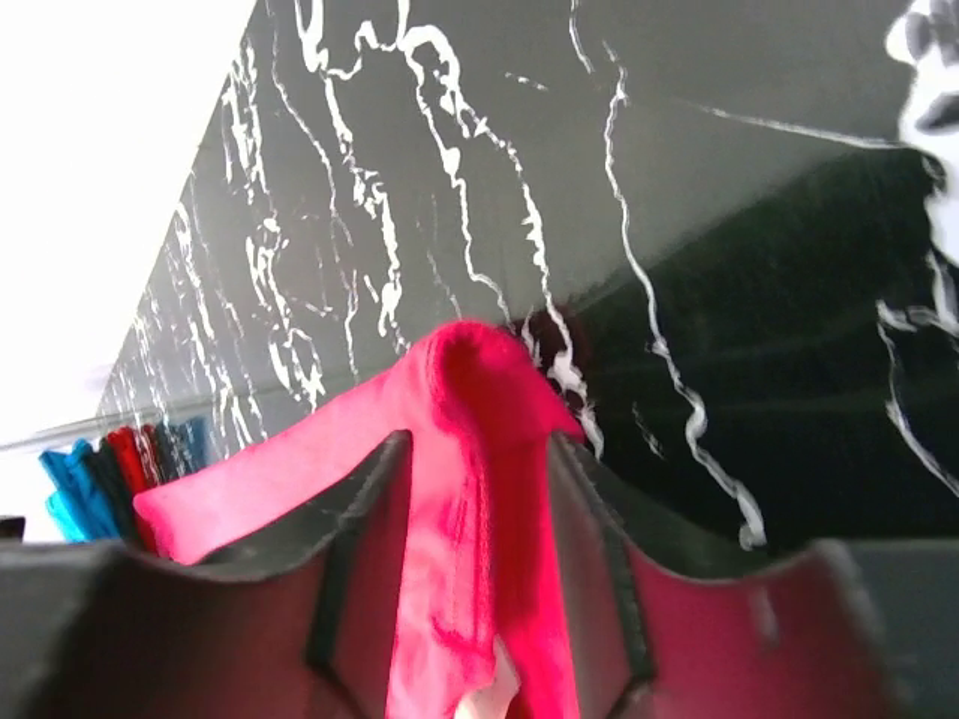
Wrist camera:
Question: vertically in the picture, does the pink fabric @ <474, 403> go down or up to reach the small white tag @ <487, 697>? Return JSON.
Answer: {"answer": "down"}

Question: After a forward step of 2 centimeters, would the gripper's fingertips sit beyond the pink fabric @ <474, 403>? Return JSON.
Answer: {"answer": true}

